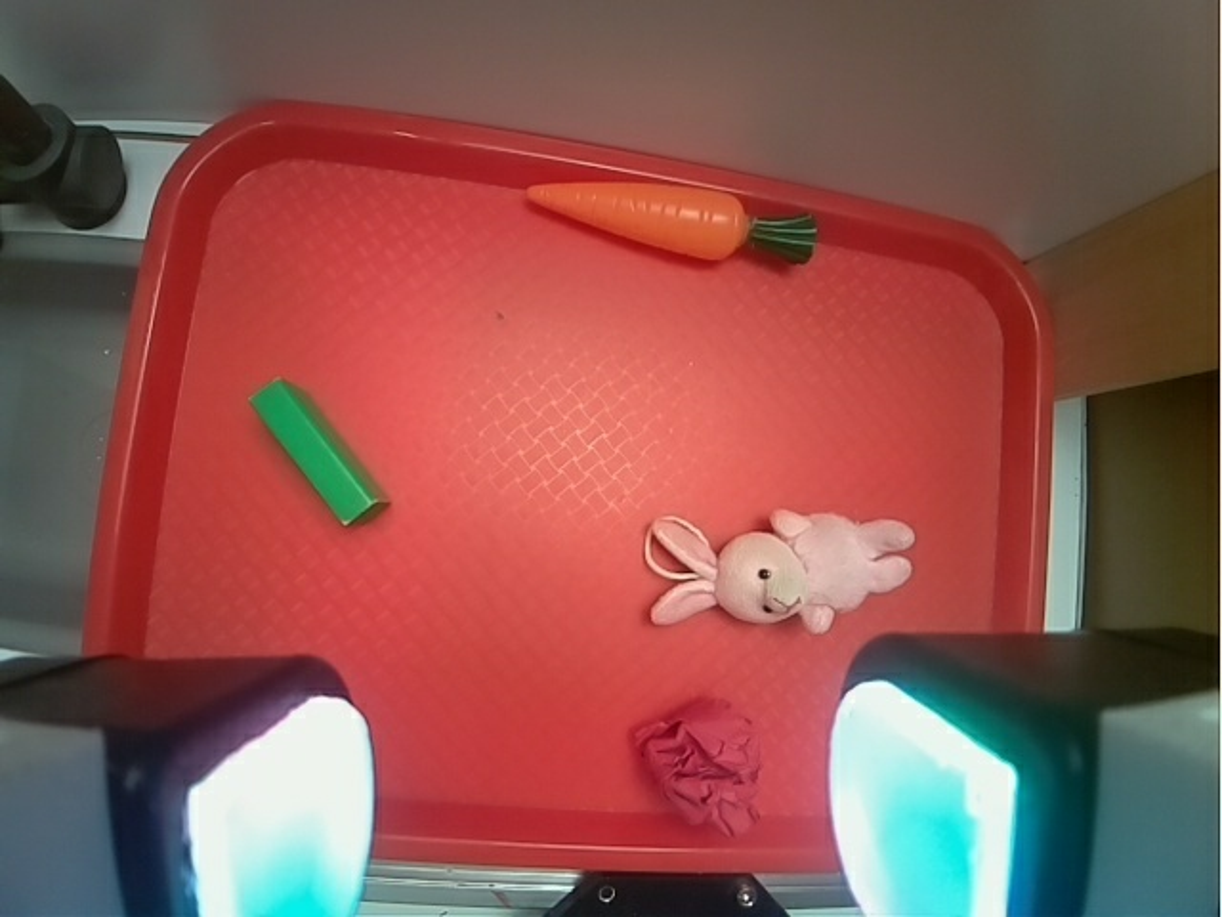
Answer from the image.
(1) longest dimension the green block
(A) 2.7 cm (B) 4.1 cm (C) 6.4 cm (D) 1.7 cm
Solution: C
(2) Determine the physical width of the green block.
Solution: 2.0 cm
